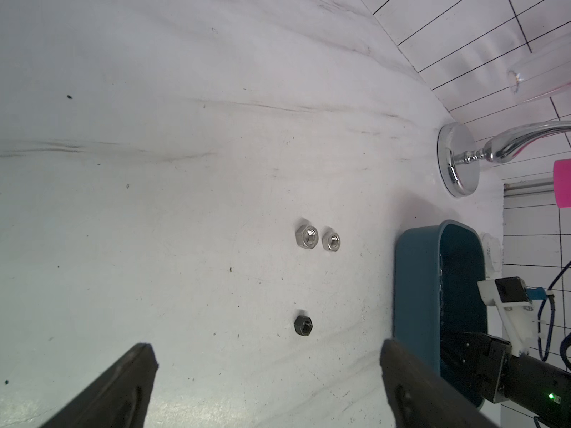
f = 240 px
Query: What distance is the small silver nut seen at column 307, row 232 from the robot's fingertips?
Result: 0.199 m
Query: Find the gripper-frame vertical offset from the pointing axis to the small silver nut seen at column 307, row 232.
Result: 0.058 m down
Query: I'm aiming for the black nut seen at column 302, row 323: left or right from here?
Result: Right
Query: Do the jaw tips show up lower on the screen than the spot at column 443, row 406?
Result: No
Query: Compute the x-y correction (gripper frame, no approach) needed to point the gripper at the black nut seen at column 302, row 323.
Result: 0.050 m right, then 0.129 m down
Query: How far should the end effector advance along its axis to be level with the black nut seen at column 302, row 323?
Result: 0.120 m
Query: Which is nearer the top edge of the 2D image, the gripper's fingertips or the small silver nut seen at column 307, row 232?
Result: The small silver nut seen at column 307, row 232
